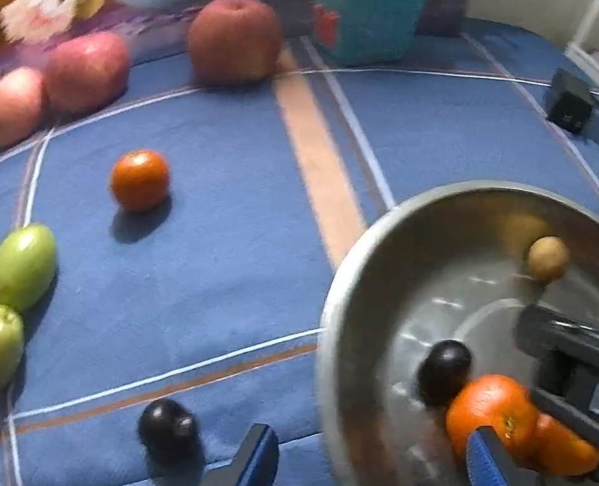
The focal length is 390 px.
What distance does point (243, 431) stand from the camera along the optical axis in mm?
152

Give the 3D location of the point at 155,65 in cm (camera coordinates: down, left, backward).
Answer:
(-17.3, 14.0, -33.0)

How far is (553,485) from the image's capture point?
0.426 feet

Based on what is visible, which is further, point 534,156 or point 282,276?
point 534,156

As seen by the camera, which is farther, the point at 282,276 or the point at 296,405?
the point at 282,276

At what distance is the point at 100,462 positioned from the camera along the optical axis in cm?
14.1

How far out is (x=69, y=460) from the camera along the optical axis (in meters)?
0.140

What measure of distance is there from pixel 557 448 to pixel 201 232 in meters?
0.207

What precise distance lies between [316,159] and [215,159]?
64 mm

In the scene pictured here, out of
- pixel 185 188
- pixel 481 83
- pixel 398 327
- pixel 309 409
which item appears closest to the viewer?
pixel 309 409

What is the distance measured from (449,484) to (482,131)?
0.255m

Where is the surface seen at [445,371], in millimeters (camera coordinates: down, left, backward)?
(52, -60, -147)

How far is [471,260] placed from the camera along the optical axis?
0.201 meters

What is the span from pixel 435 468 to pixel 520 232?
14.3cm

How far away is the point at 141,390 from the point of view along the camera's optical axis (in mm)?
162

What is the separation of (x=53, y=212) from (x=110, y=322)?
10.3 cm

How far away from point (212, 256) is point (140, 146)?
11.5 cm

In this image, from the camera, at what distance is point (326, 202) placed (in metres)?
0.225

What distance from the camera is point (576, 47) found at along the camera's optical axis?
454mm

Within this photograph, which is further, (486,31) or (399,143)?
(486,31)

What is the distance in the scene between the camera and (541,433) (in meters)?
0.131

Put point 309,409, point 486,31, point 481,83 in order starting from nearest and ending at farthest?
point 309,409 → point 481,83 → point 486,31

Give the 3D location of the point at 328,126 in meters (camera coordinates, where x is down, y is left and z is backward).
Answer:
(-0.082, -0.018, -0.266)
